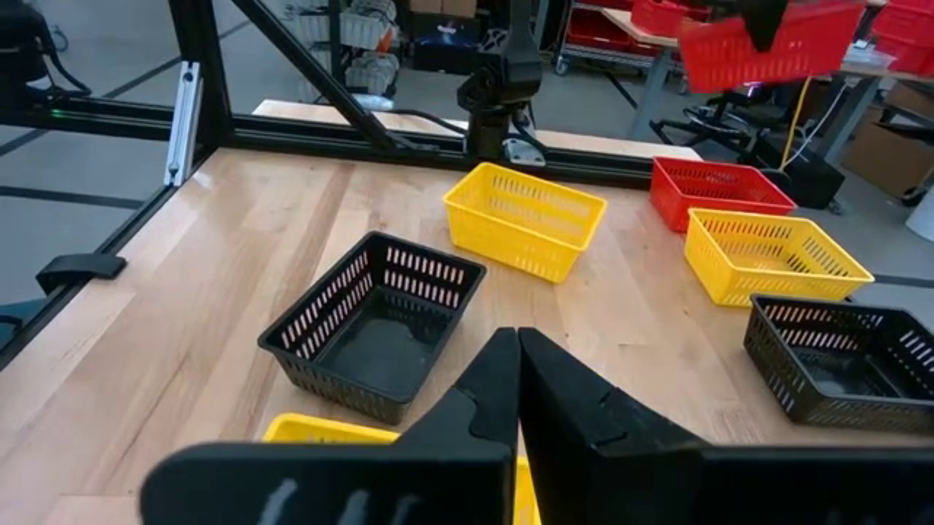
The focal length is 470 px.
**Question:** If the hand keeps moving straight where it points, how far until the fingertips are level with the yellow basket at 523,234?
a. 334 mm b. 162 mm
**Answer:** a.

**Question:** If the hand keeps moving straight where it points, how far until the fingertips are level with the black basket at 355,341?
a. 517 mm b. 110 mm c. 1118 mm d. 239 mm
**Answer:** d.

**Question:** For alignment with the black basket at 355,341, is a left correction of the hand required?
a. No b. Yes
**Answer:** b.

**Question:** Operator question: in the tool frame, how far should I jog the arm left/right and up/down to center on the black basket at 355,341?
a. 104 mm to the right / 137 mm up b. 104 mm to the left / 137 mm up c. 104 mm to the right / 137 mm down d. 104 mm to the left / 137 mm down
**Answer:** d.

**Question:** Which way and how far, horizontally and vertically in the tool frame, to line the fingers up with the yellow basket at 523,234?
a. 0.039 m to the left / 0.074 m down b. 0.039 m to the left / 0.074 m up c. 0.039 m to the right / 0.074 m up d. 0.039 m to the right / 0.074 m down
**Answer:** d.

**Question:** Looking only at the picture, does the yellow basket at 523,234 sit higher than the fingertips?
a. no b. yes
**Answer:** b.

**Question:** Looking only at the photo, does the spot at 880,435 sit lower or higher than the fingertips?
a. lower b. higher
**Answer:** a.

